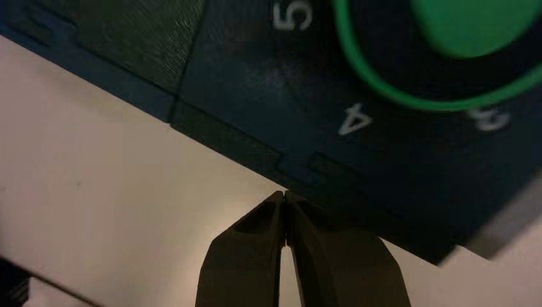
In this picture, how far from the camera is the spot at (277,84) (cm)? Round it. Roughly 8 centimeters
distance camera the spot at (342,178)
Report lengths in cm. Round it. Roughly 9 centimeters
Tell me how far it is between the spot at (92,269) and the spot at (277,84). Report lengths in cm. Round it. Roughly 29 centimeters
Compute the depth of the spot at (311,285) in camera coordinates. Report lengths in cm. Round it. Roughly 10 centimeters
